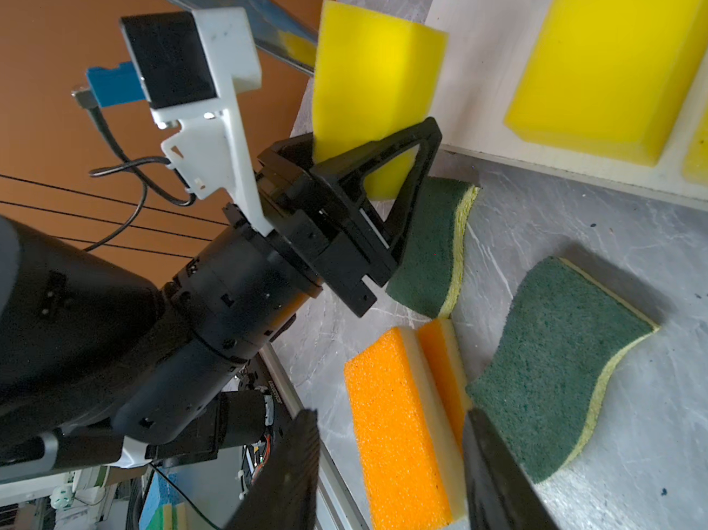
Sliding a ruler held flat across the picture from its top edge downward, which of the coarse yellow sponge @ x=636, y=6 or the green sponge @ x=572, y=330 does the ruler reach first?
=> the coarse yellow sponge
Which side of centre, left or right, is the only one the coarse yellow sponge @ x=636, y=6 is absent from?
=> left
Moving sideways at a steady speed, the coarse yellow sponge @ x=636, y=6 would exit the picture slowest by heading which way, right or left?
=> left
